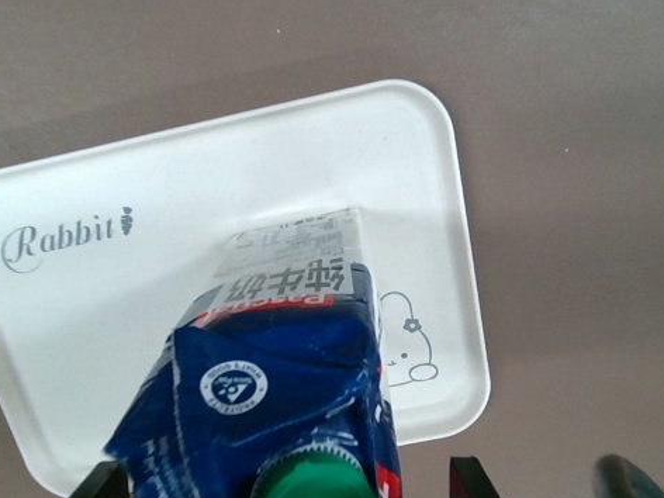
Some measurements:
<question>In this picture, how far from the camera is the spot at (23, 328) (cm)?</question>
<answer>33 cm.</answer>
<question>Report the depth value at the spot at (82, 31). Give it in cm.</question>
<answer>30 cm.</answer>
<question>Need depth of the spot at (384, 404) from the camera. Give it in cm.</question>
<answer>15 cm.</answer>
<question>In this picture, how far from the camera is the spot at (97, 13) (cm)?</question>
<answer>29 cm.</answer>
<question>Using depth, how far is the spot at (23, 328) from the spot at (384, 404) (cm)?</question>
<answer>27 cm.</answer>
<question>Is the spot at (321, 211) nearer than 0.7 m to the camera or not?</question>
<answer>Yes.</answer>
